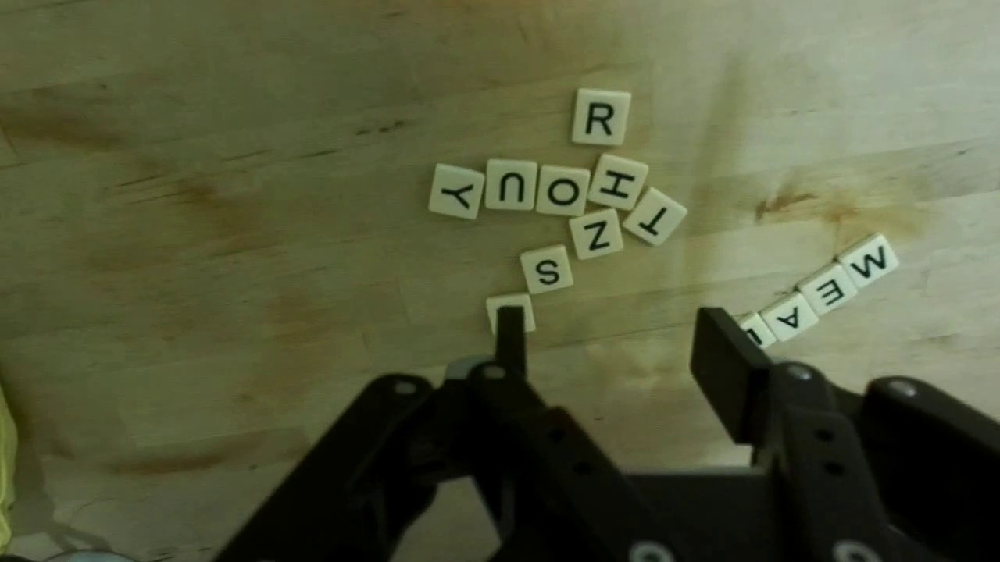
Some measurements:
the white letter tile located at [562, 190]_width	1.8 cm
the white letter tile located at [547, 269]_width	1.8 cm
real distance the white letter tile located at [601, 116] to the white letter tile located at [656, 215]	4.5 cm
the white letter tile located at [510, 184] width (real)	1.8 cm
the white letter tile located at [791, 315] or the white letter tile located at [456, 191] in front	the white letter tile located at [456, 191]
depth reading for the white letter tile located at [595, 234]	22.5 cm
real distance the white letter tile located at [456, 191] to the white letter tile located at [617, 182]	6.1 cm
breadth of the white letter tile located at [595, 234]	1.8 cm
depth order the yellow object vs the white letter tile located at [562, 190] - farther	the yellow object
